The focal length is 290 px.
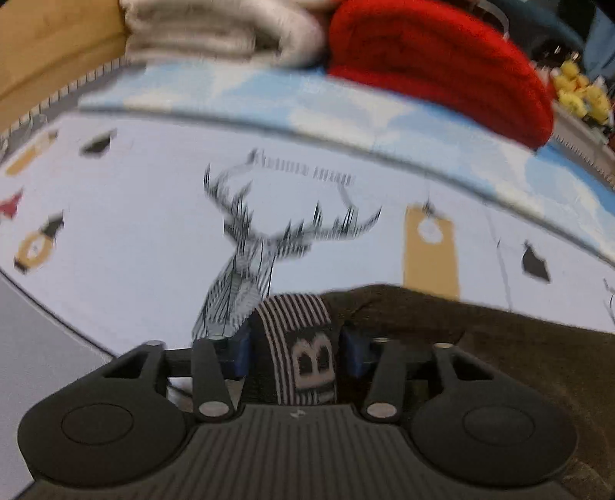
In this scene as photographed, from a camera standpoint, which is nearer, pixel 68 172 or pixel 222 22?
pixel 68 172

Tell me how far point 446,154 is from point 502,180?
10.3cm

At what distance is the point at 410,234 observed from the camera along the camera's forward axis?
0.25 m

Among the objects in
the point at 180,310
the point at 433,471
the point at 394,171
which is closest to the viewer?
the point at 433,471

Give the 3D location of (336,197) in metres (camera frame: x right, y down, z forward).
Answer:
(0.033, -0.058, 0.268)

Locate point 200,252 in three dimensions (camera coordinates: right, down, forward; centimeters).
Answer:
(-7.7, -0.4, 21.0)

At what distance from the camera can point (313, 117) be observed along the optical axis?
0.37m

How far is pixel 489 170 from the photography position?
14.05 inches

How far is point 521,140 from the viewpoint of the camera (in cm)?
46.5

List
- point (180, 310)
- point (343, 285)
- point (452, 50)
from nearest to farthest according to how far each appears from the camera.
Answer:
point (180, 310) < point (343, 285) < point (452, 50)

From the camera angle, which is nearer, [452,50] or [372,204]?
[372,204]

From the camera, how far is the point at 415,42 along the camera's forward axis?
0.39m

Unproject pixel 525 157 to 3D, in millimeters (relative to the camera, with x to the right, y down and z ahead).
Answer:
(463, -205, 426)

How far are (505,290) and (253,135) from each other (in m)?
0.33

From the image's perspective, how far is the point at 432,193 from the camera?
296 millimetres

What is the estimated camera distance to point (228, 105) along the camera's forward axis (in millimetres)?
366

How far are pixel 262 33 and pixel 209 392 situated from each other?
0.61 meters

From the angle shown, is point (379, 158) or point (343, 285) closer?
point (343, 285)

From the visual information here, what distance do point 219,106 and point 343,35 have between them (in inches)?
11.63

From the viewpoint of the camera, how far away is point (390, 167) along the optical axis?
31.7 centimetres

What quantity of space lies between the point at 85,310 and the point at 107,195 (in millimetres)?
133

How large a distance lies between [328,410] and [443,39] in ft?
1.96

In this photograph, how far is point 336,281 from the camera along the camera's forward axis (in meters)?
0.21
